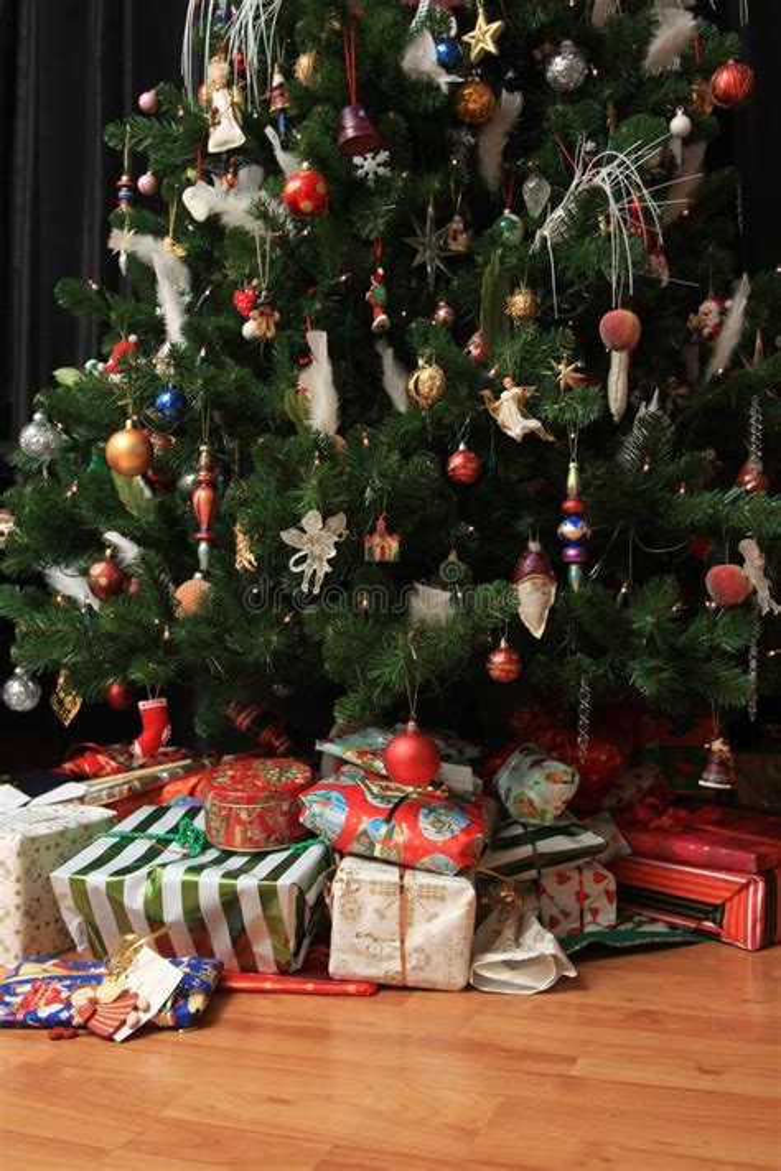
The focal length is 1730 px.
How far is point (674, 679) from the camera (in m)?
1.958
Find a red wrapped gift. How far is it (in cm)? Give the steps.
Pixel: (399, 822)
Edge pixels: (302, 802), (488, 839)
Apparent span = sqrt((488 - 302)^2 + (839 - 802)^2) = 190 px
True span ≈ 20.9 cm
Distance = focal length * true span / apparent span = 1730 * 20.9 / 190 = 190.3 cm
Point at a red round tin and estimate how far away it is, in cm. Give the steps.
Pixel: (254, 802)
Edge pixels: (206, 827), (312, 776)
Apparent span = sqrt((312 - 206)^2 + (827 - 776)^2) = 118 px
True span ≈ 13.4 cm
Distance = focal length * true span / apparent span = 1730 * 13.4 / 118 = 196.5 cm
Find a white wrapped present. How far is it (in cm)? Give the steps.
Pixel: (401, 926)
Edge pixels: (332, 906), (470, 947)
Apparent span = sqrt((470 - 332)^2 + (947 - 906)^2) = 144 px
True span ≈ 15.5 cm
Distance = focal length * true span / apparent span = 1730 * 15.5 / 144 = 186.2 cm
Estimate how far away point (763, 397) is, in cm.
215.5
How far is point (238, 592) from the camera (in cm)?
211.5
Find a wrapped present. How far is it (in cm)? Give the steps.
Pixel: (193, 895)
Edge pixels: (51, 875), (318, 911)
Apparent span = sqrt((318 - 51)^2 + (911 - 875)^2) = 269 px
True span ≈ 29.5 cm
Distance = focal length * true span / apparent span = 1730 * 29.5 / 269 = 189.7 cm
